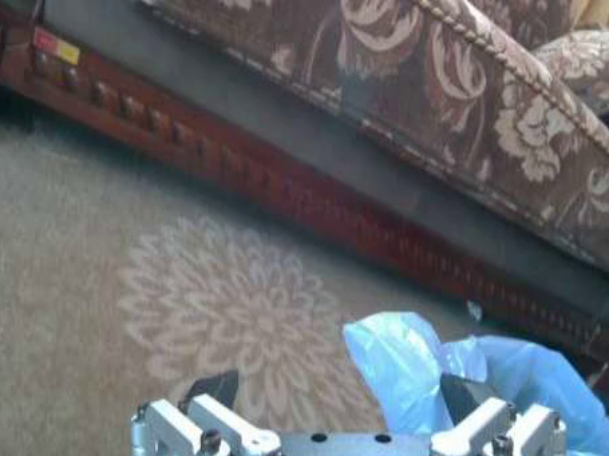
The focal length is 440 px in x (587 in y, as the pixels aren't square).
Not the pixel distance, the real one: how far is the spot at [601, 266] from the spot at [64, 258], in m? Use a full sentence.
The vector from the spot at [601, 266] to the spot at [64, 258] has a length of 1.084m.
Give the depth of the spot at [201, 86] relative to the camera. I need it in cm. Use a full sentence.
The camera is separated from the spot at [201, 86] by 70.3cm.
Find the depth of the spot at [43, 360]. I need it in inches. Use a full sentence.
The depth of the spot at [43, 360] is 18.4in.
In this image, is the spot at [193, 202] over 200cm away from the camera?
no
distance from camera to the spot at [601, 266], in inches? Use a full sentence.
The spot at [601, 266] sits 38.7in from the camera.
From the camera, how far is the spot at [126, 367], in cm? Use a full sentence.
The spot at [126, 367] lies at roughly 51.3cm from the camera.
